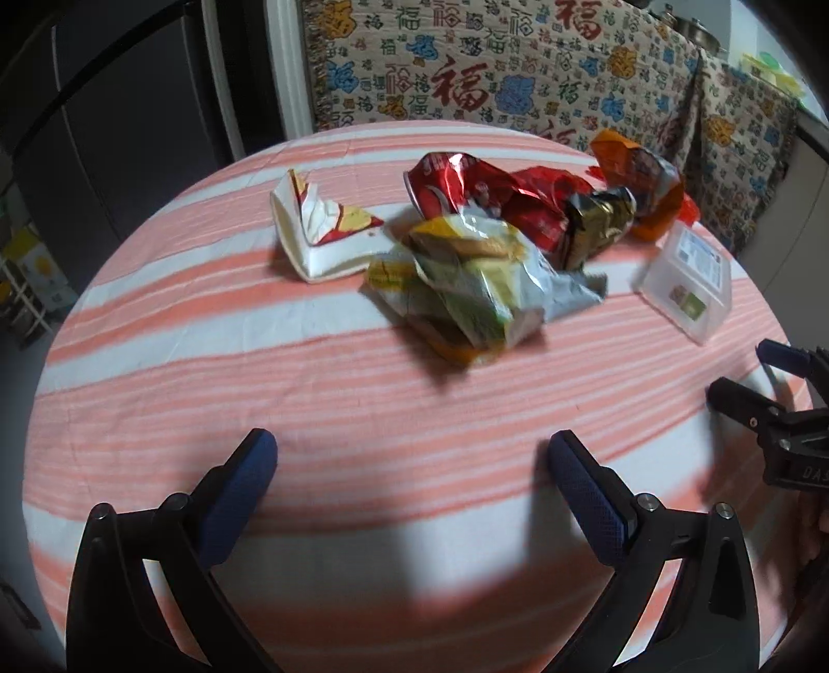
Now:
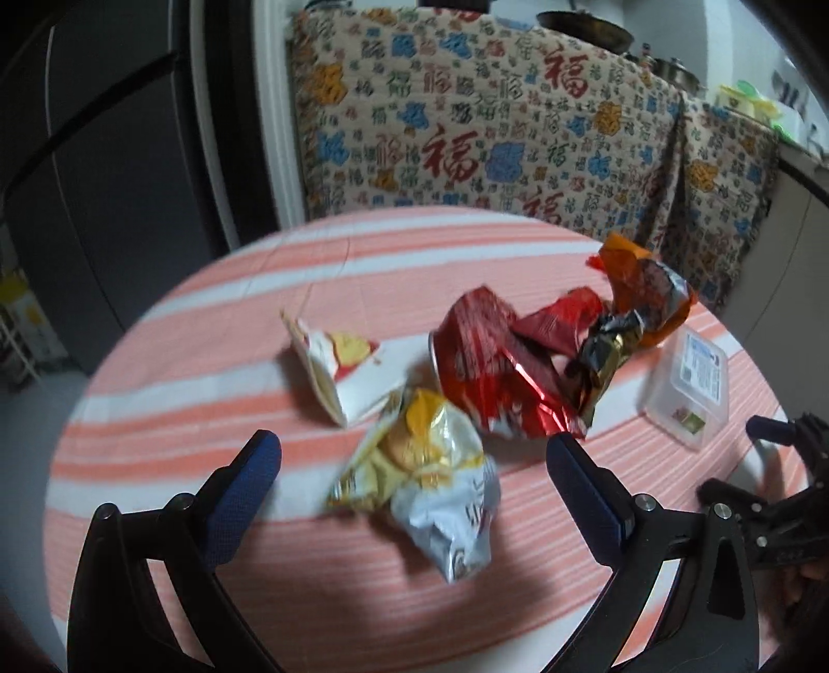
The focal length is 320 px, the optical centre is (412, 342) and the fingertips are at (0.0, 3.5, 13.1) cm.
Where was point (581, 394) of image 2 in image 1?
[564, 238]
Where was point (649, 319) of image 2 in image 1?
[643, 205]
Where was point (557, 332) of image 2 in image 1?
[534, 185]
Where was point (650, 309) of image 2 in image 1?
[643, 196]
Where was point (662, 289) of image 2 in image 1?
[653, 173]
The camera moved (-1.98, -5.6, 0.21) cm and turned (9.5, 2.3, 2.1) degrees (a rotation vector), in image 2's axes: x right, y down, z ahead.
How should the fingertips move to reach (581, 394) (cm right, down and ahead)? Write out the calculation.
In image 1: (564, 238)
Lens distortion: too large to triangulate
Depth ≈ 14.3 cm
Right of the camera ≈ 8.5 cm
Down from the camera ≈ 2.6 cm
Offset = (right, down, depth) - fingertips = (8.5, 2.6, 14.3) - (0.0, 3.5, 13.1) = (8.5, -0.9, 1.2) cm
Would the fingertips close on that exact spot? no
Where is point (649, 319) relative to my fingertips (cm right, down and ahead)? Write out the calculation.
In image 1: (643, 205)
Lens distortion: too large to triangulate
Depth ≈ 17.5 cm
Right of the camera ≈ 16.3 cm
Down from the camera ≈ -1.6 cm
Offset = (right, down, depth) - fingertips = (16.3, -1.6, 17.5) - (0.0, 3.5, 13.1) = (16.3, -5.1, 4.4) cm
Would the fingertips close on that exact spot? no
